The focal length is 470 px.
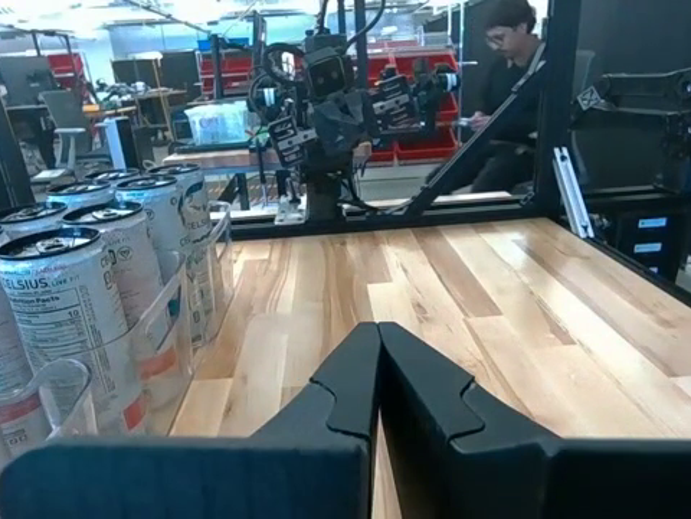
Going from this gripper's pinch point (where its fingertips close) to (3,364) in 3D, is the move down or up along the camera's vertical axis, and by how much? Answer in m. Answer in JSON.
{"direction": "down", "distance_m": 0.043}

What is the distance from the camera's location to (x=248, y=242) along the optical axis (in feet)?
2.453

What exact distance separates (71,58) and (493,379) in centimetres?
420.9

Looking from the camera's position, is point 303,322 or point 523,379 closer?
point 523,379

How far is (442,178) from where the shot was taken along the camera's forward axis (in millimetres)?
753

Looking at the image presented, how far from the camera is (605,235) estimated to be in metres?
0.794

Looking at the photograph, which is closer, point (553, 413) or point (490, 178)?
point (553, 413)

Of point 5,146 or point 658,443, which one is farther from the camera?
point 5,146

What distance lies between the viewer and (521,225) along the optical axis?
28.98 inches

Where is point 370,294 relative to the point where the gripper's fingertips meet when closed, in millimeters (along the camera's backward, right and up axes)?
(-438, 21, -21)

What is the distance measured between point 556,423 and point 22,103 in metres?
4.341

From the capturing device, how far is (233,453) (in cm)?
3.5

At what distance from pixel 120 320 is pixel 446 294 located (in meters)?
0.356

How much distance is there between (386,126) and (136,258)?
36.4 cm

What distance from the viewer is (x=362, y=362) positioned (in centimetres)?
8.2

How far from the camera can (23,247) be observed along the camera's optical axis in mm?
268

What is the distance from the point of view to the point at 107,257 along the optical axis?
0.926 feet

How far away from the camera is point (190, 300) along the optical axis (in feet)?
1.421

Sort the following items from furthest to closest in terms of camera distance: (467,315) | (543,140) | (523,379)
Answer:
(543,140) > (467,315) > (523,379)

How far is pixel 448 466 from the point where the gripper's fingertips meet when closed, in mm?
50

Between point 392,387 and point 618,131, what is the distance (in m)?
1.081

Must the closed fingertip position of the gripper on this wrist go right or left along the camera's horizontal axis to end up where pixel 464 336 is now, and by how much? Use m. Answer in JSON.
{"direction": "right", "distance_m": 0.105}

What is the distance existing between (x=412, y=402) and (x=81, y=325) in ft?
0.813

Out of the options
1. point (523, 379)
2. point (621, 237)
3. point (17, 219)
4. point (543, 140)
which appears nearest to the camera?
point (17, 219)

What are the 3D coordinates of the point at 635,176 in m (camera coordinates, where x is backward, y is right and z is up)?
(-0.942, 0.585, 0.167)

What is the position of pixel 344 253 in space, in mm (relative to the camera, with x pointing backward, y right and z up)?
(-679, -1, 9)

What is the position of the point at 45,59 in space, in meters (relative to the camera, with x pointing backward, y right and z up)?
(-3.541, -2.311, 1.535)
